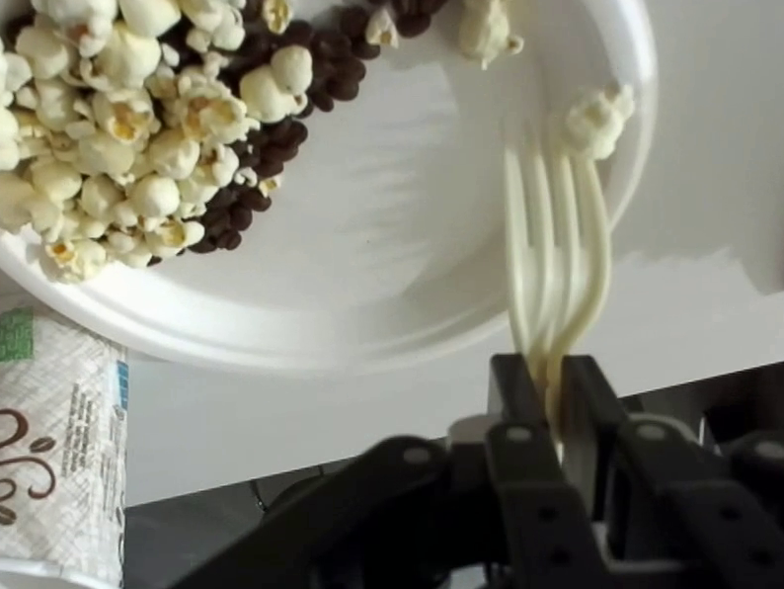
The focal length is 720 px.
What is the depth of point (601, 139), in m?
0.170
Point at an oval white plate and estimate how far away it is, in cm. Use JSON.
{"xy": [356, 288], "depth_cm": 30.0}
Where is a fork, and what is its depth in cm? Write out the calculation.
Location: (554, 207)
Edge pixels: (508, 277), (610, 272)
Size in the image = √((610 - 508)² + (277 - 272)²) = 102 px
Real size ≈ 2.3 cm
Distance from the camera = focal length × real size / size in the image = 720 × 2.3 / 102 = 16.2 cm
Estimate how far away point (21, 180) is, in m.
0.216
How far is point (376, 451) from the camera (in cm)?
12.2
